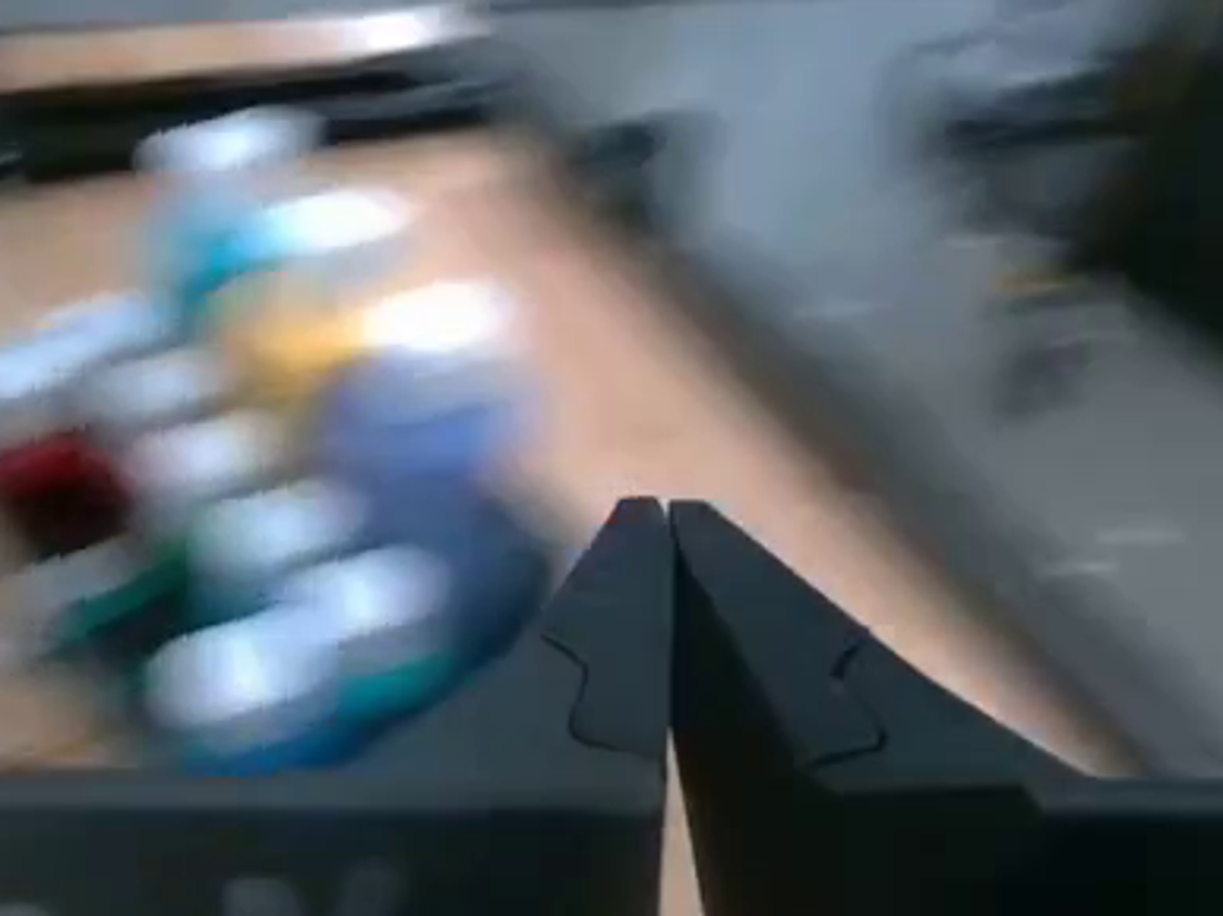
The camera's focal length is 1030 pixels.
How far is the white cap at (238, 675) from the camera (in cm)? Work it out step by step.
Real span: about 2.9 cm
Edges: (223, 626), (259, 741)
Apparent span = sqrt((259 - 223)^2 + (741 - 626)^2) = 121 px
Distance from the camera = focal length * real span / apparent span = 1030 * 2.9 / 121 = 24.7 cm
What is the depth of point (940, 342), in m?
2.11
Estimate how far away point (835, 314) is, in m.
2.12
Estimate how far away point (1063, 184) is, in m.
2.65
